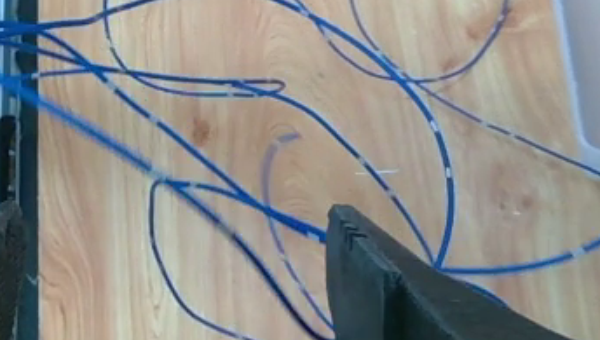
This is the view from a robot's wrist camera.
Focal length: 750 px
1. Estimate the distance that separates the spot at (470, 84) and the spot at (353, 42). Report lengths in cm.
7 centimeters
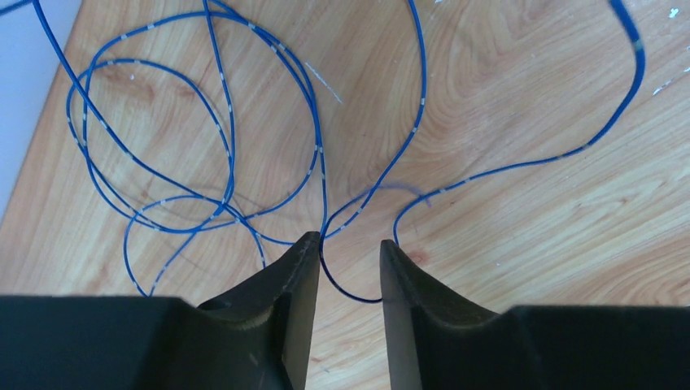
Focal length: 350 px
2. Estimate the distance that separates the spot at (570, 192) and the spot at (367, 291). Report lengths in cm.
12 centimeters
